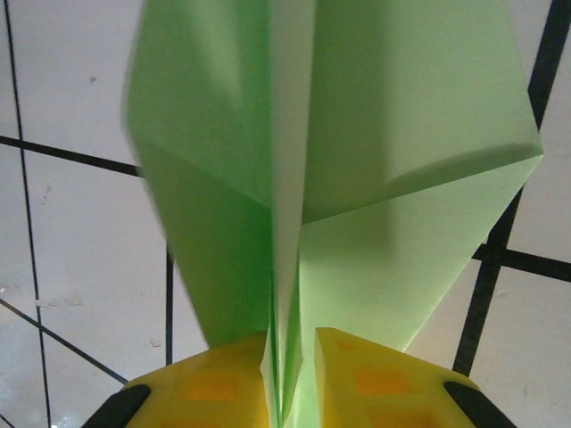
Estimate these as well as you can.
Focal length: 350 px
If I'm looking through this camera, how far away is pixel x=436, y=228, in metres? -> The camera is 0.082 metres from pixel x=436, y=228.
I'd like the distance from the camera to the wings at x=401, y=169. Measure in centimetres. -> Depth: 8.2 centimetres.
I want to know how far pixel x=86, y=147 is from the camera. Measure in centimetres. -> It's about 14.3 centimetres away.
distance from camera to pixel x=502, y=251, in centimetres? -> It's roughly 7.7 centimetres from the lens.
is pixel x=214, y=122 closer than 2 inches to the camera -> No.
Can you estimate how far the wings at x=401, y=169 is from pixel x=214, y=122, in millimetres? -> About 57 millimetres, straight-line.
